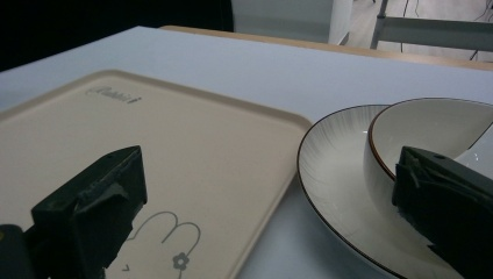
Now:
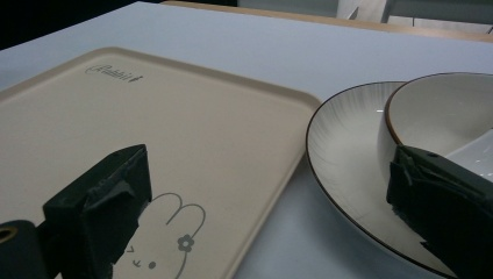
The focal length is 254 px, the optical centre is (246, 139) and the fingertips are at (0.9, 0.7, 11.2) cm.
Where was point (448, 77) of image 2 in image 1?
[427, 101]
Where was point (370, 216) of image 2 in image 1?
[359, 234]
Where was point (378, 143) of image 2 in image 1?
[364, 163]
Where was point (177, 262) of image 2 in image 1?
out of view
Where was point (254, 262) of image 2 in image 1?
out of view
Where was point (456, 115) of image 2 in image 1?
[436, 136]
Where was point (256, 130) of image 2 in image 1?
[250, 150]
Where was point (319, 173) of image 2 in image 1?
[309, 192]
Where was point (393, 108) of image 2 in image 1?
[376, 129]
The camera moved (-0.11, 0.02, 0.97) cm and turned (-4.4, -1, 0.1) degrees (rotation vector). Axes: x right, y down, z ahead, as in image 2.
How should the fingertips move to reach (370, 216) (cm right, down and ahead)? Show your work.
Match in image 1: (359, 234)
Lens distortion: small
Corrected for the turn = (359, 234) rotated by (4.4, 1, -0.1) degrees = (362, 213)
Disparity in x = 362 - 370 = -8 px, too small to triangulate
Depth by eye ≈ 16.5 cm
Right of the camera ≈ 8.2 cm
Down from the camera ≈ 5.1 cm
Offset = (right, down, depth) - fingertips = (8.2, 5.1, 16.5) - (0.9, 0.7, 11.2) = (7.3, 4.4, 5.3) cm
Between the fingers? no
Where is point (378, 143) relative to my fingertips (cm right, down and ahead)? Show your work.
Match in image 1: (364, 163)
Lens distortion: small
Corrected for the turn = (364, 163) rotated by (4.4, 1, -0.1) degrees = (369, 143)
Disparity in x = 369 - 378 = -9 px, too small to triangulate
Depth by eye ≈ 15.1 cm
Right of the camera = (x - centre x) × depth / focal length = (378 - 246) × 15.1 / 254 = 7.8 cm
Down from the camera = (y - centre y) × depth / focal length = (143 - 139) × 15.1 / 254 = 0.2 cm
Offset = (right, down, depth) - fingertips = (7.8, 0.2, 15.1) - (0.9, 0.7, 11.2) = (6.9, -0.5, 3.9) cm
Between the fingers? no
